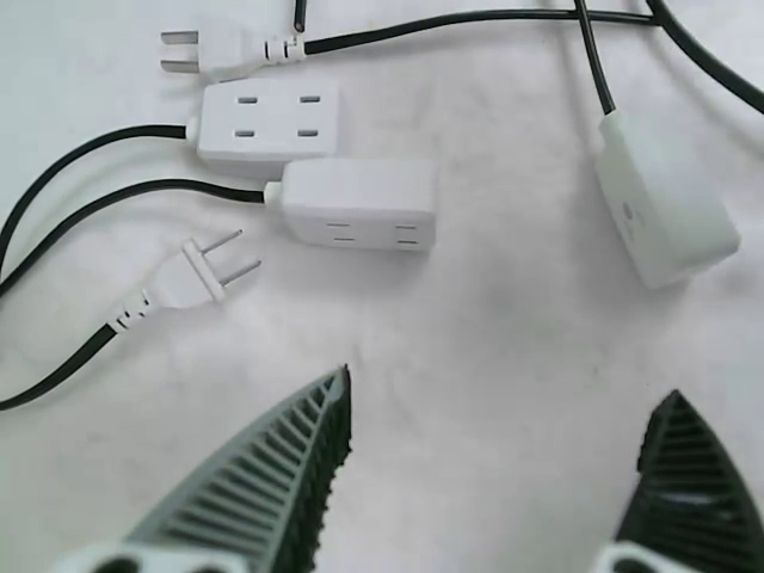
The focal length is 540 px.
| the larger white block at pixel [663, 197] longest visible dimension (mm) | 53 |
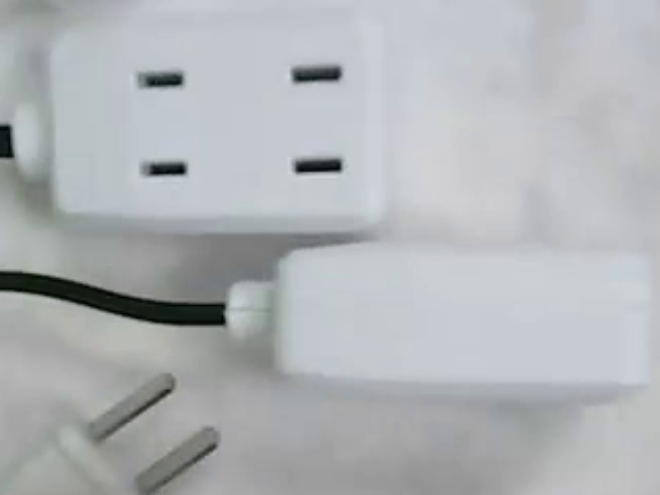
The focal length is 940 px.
| the white outlet socket longest visible dimension (mm) | 44 |
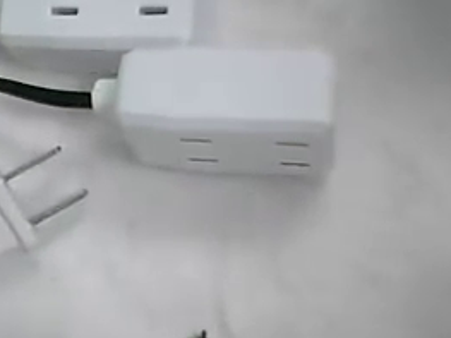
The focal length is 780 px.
| the outlet block longest visible dimension (mm) | 46 |
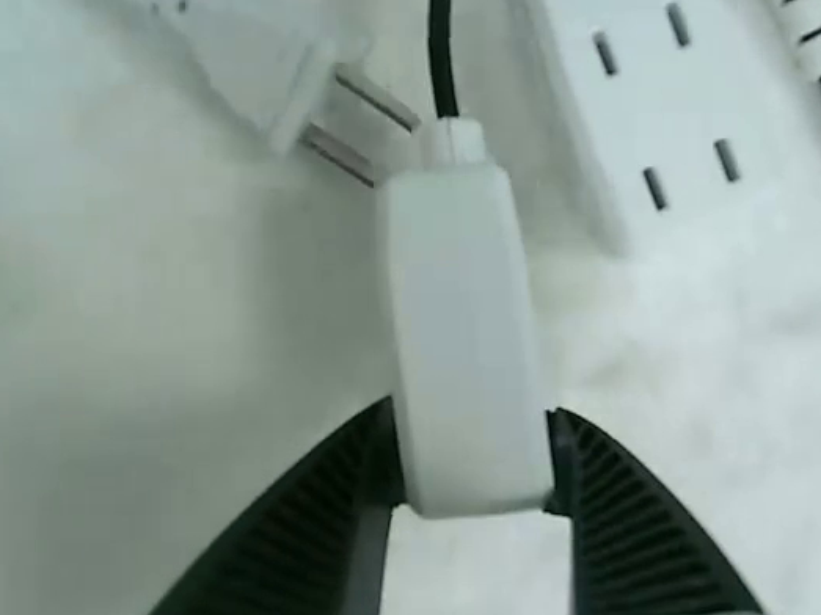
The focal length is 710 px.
| the white outlet block longest visible dimension (mm) | 63 |
